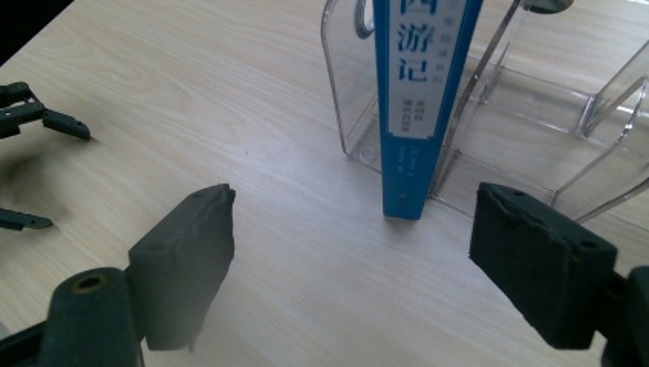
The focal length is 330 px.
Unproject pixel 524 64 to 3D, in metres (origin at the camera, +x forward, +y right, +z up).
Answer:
(0.294, 0.179, 0.107)

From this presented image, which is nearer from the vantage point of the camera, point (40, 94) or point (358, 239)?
point (358, 239)

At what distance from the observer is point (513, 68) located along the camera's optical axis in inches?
11.58

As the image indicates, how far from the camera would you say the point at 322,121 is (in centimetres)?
30.7

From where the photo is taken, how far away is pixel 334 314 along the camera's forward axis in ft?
0.783

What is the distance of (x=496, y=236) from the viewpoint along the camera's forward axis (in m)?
0.086

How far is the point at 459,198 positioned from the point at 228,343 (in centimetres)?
20.5

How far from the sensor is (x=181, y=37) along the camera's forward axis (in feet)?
1.286

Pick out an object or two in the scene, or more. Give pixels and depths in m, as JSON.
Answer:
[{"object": "rack", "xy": [527, 100], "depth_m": 0.279}]

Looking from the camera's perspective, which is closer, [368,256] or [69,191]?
[368,256]

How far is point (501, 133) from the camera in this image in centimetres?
27.2

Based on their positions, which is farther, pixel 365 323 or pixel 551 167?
pixel 551 167

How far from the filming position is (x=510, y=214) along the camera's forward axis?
80mm

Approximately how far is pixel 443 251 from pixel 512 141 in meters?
0.109

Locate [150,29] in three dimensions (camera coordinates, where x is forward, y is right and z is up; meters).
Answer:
(0.408, -0.213, 0.192)

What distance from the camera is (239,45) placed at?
1.209 ft

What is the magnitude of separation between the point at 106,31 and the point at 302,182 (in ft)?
1.162

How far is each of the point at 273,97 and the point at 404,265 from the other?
0.662 ft
